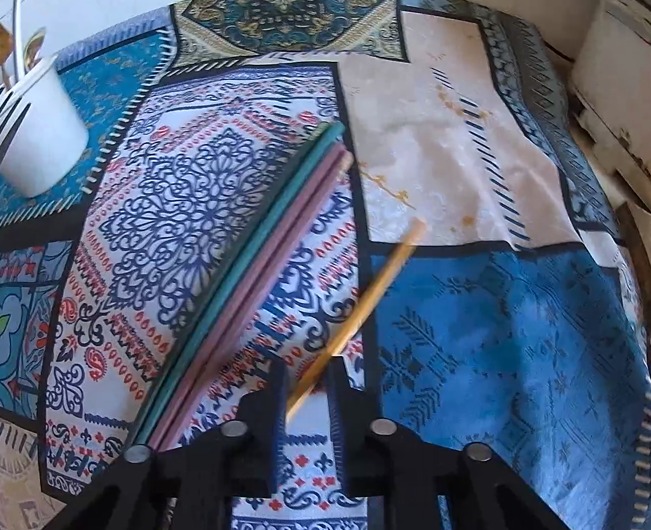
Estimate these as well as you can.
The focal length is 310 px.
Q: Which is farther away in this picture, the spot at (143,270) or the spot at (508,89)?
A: spot at (508,89)
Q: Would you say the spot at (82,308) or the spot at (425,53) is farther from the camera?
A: spot at (425,53)
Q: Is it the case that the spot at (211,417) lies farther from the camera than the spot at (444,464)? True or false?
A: true
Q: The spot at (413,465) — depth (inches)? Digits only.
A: 2.4
